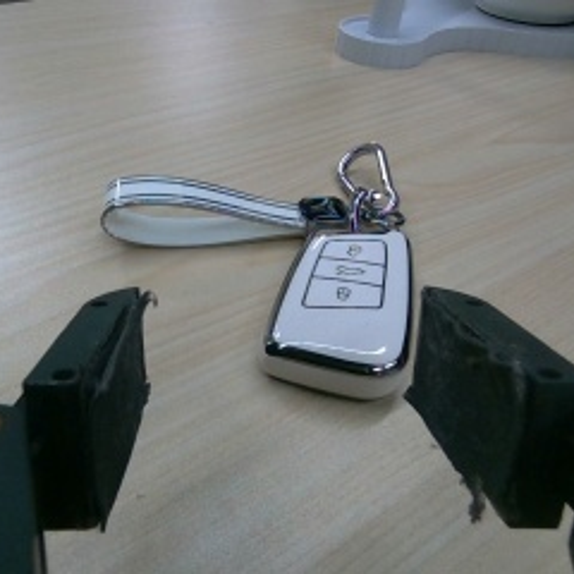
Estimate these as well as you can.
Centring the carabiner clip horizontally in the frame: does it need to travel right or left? Left
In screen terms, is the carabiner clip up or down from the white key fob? Up
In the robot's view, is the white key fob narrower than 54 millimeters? Yes
